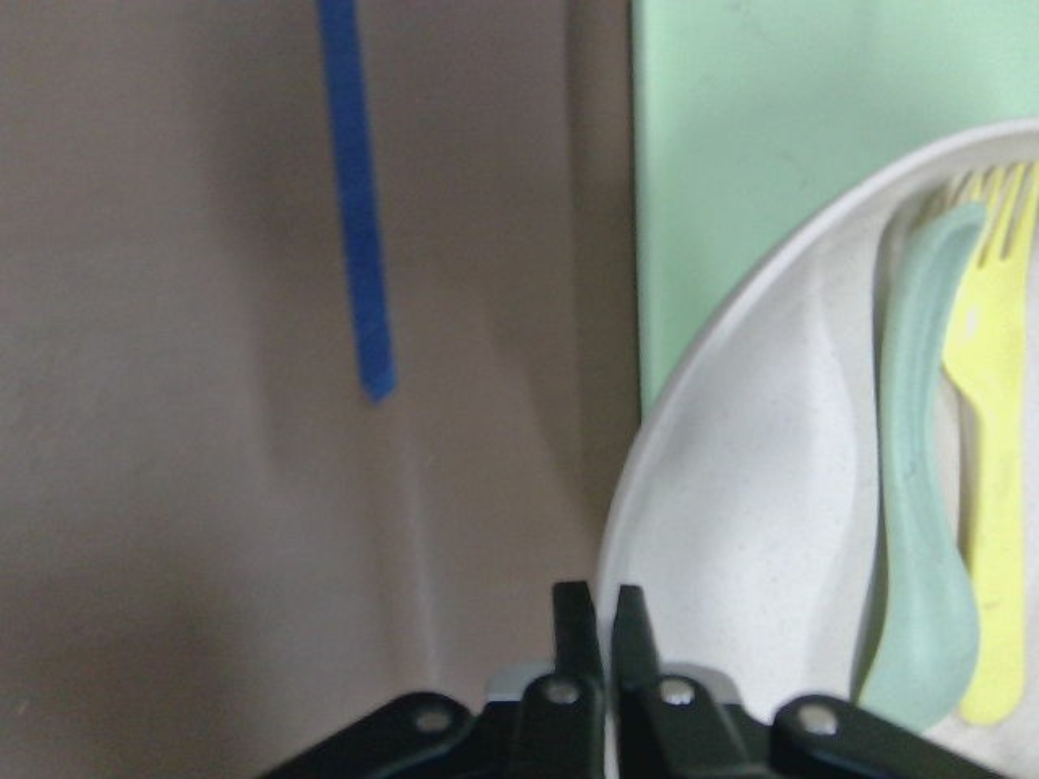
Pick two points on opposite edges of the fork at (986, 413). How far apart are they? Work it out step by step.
True size ≈ 14.6 cm
Edges: (977, 723), (994, 168)
Size in pixels = √((994 − 977)² + (723 − 168)²) = 555 px
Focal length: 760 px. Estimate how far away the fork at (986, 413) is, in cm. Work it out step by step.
Distance = focal length × true size / size in pixels = 760 × 14.6 / 555 = 20.0 cm
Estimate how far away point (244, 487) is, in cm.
20.4
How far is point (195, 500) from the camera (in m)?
0.201
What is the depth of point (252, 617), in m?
0.211
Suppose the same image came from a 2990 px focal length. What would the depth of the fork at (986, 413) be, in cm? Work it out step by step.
Distance = focal length × true size / size in pixels = 2990 × 14.6 / 555 = 78.7 cm
